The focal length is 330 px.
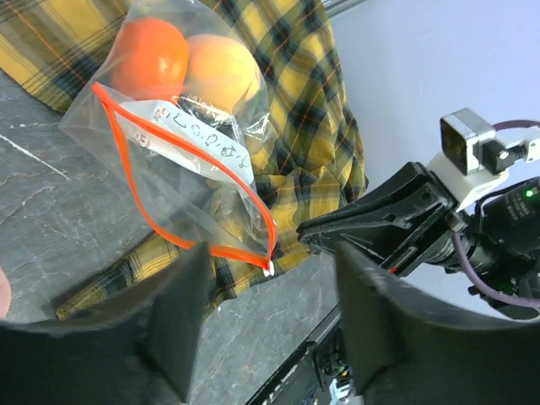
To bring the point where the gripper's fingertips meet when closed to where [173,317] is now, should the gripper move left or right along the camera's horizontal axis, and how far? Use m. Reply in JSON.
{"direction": "left", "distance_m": 0.025}

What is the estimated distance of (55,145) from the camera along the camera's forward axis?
26.4cm

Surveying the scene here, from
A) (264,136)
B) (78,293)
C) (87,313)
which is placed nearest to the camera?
(87,313)

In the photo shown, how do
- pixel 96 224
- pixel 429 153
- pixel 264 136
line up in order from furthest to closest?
pixel 429 153, pixel 264 136, pixel 96 224

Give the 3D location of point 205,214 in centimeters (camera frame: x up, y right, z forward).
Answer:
(-1.5, -8.2, 38.6)

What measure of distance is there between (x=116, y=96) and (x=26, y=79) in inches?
3.56

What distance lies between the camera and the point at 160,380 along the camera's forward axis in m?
0.08

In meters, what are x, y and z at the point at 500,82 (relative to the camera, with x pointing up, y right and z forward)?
(0.264, 0.497, 0.717)

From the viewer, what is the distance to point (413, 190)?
0.943ft

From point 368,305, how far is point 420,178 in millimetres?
224

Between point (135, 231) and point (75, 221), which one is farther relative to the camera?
point (135, 231)

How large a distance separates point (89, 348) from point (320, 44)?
74.3 cm

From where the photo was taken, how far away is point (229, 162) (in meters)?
0.27

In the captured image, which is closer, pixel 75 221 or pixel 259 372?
pixel 75 221

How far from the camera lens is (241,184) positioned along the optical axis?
0.26 metres

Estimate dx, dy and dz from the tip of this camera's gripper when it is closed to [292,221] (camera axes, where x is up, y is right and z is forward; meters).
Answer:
(-0.013, 0.030, 0.387)

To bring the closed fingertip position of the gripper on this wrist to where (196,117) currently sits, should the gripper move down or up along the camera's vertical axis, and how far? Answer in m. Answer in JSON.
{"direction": "up", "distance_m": 0.086}

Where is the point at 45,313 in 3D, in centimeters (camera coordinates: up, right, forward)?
(-8.2, -16.8, 23.8)

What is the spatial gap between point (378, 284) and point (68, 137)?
0.930ft

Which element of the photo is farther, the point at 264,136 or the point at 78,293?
the point at 264,136

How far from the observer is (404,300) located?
8.0 centimetres

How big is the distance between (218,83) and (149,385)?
0.942ft

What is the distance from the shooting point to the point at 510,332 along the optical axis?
4.1 centimetres

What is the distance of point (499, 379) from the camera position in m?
0.04

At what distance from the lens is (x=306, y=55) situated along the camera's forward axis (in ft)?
2.17

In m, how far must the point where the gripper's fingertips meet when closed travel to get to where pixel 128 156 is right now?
0.14

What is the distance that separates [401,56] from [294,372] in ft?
2.47
